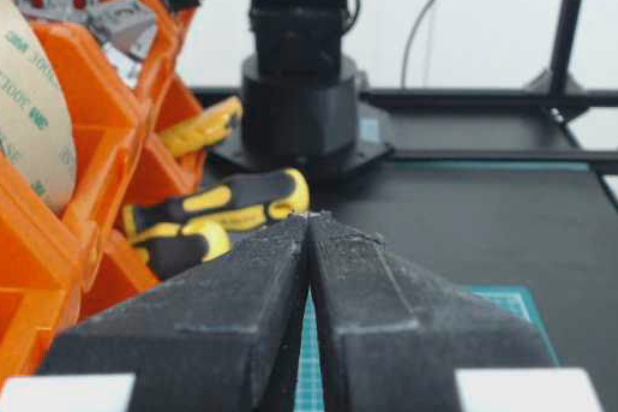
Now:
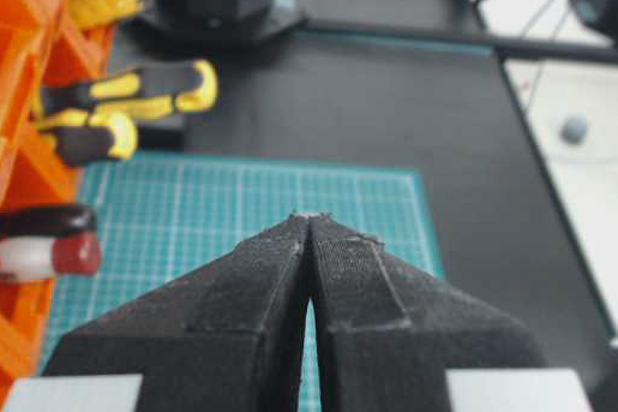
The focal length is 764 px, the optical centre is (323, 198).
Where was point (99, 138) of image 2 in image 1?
[192, 246]
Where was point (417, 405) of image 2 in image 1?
on the gripper
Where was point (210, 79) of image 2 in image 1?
[302, 186]
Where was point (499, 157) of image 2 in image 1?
[612, 268]
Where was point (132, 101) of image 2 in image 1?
[224, 212]
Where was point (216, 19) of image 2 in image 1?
[303, 157]
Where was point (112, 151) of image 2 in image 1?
[205, 260]
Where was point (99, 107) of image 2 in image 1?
[191, 220]
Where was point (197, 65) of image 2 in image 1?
[288, 172]
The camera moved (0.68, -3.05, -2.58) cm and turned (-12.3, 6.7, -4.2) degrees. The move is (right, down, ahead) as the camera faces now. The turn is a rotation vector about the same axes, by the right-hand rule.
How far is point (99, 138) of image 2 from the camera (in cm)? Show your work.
In image 1: (192, 246)
Lens distortion: small
Corrected for the turn = (192, 246) rotated by (12.3, -6.7, 4.2) degrees = (98, 66)
Parallax in y = 66 − 138 = -72 px
Pixels from centre = 66 − 198 = -132 px
Depth = (focal length × move down − pixels from centre × move ahead) / parallax = (764 × (-3.05) − (-132) × (-2.58)) / (-72) = (-2330.2 − 340.56) / (-72) = -2670.76 / (-72) = 37.1 cm
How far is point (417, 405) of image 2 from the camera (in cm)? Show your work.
In image 1: it moves with the camera, so can't triangulate
Estimated depth ≈ 6.8 cm
